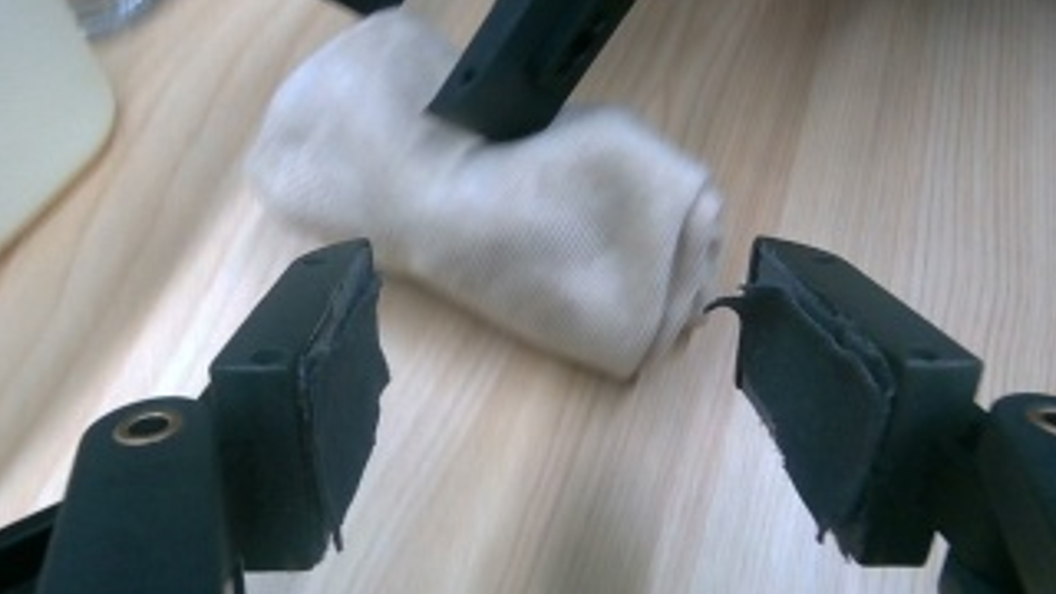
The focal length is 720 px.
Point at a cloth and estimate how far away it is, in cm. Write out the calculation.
Location: (552, 229)
Opposite edges: (288, 83), (707, 292)
Apparent span = sqrt((707 - 288)^2 + (292 - 83)^2) = 468 px
Real span ≈ 9.8 cm
Distance from the camera = focal length * real span / apparent span = 720 * 9.8 / 468 = 15.1 cm
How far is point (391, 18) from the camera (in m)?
0.155
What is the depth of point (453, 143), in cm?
15.1
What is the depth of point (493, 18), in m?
0.143
